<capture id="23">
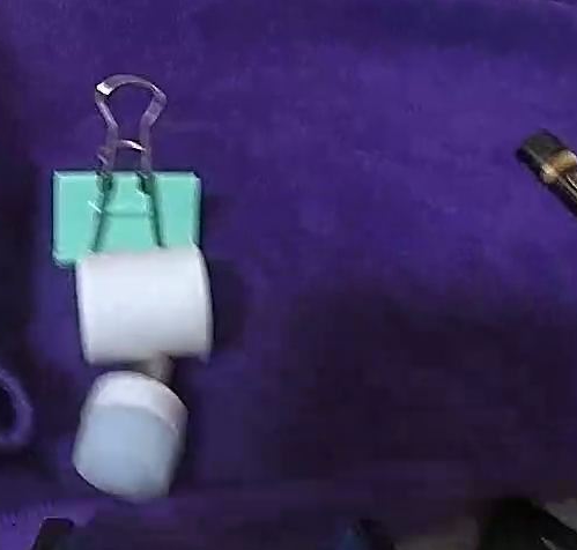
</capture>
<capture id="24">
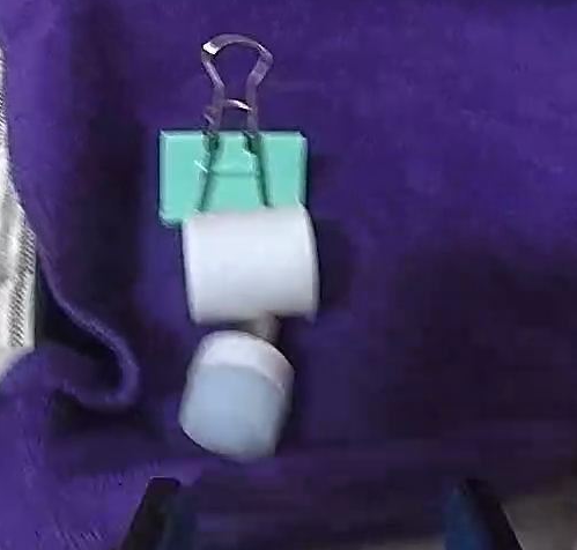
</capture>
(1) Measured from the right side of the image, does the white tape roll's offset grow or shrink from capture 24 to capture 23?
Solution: grow
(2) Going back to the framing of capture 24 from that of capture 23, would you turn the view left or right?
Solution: left
